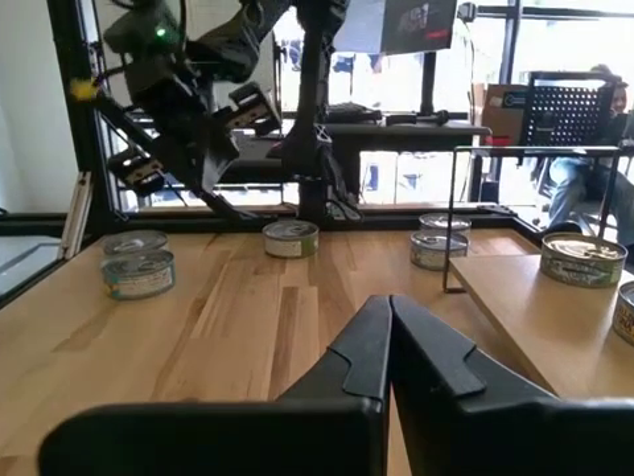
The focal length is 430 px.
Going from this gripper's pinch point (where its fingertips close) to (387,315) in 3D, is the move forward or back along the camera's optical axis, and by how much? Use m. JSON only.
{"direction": "back", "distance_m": 0.018}

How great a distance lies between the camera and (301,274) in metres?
0.597

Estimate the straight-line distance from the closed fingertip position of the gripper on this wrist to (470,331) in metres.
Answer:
0.379

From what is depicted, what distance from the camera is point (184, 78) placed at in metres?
0.461

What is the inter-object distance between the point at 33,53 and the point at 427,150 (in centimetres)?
323.7

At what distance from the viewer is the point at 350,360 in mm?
70

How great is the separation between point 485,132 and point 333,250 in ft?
2.071

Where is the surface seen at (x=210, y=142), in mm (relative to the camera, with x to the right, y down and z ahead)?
(-107, -97, 447)

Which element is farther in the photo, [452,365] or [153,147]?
[153,147]

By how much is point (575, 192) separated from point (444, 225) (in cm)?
274.0

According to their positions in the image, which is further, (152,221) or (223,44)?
(152,221)

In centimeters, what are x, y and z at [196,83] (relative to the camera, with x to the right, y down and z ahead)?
(-13.2, -16.9, 48.4)

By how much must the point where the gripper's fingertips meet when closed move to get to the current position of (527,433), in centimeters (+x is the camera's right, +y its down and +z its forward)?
(0.0, -0.1, -7.0)

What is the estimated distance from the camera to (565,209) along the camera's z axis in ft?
9.472

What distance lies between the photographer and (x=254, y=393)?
0.366 m

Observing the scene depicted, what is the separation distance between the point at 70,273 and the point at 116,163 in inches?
9.44

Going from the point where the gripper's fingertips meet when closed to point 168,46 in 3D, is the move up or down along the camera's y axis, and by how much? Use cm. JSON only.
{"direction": "up", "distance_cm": 22.0}

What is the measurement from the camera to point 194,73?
0.491 meters

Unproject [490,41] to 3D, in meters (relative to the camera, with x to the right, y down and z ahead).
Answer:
(1.378, -1.556, 3.286)

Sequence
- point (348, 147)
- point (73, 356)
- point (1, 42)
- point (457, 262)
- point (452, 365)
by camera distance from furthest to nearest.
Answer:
point (1, 42), point (348, 147), point (457, 262), point (73, 356), point (452, 365)

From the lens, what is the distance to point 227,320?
48.3 cm

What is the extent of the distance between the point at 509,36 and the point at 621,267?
3459 mm

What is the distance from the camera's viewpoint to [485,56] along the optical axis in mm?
3315

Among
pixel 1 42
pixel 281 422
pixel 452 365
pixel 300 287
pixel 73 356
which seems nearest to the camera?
pixel 281 422

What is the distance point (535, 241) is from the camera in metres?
0.701

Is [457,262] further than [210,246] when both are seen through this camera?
No

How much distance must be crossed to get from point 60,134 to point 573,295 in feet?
12.098
